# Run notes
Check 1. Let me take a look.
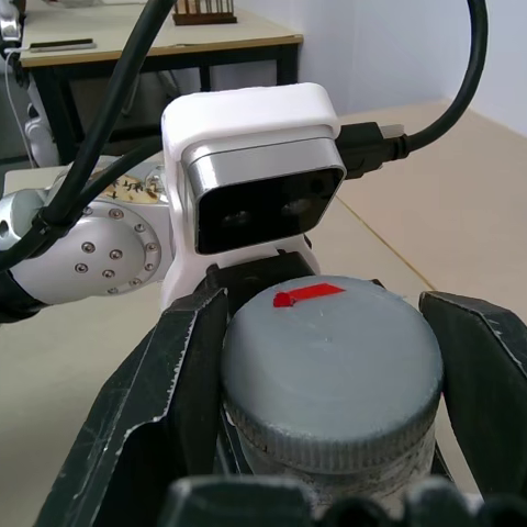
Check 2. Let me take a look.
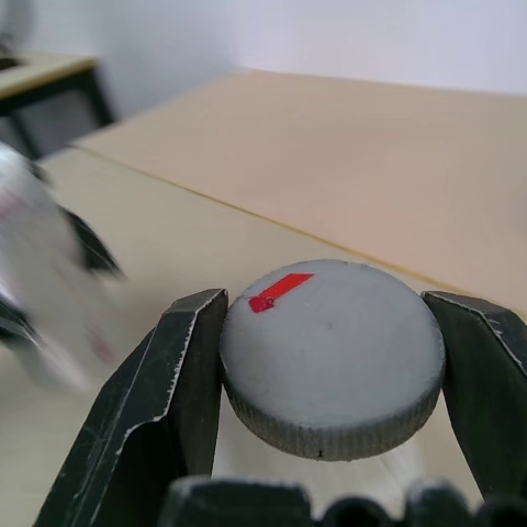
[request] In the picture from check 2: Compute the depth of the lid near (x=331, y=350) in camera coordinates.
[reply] 8.4 cm
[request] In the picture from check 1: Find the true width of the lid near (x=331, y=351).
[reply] 4.4 cm
